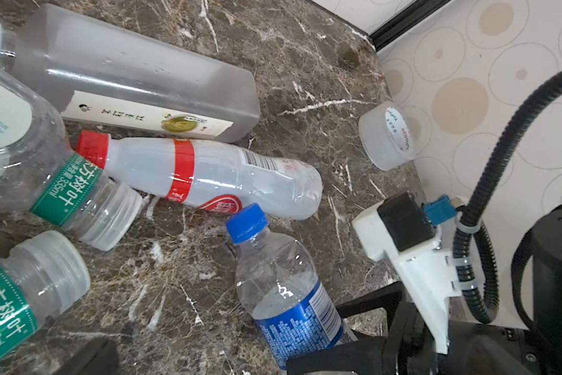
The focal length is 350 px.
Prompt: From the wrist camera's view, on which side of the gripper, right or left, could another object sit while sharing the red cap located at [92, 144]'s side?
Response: left

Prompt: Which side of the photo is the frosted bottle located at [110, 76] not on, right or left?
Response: right

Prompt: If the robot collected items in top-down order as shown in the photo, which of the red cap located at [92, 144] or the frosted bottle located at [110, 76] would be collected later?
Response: the red cap

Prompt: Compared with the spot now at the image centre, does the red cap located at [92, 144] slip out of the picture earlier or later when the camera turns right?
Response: earlier

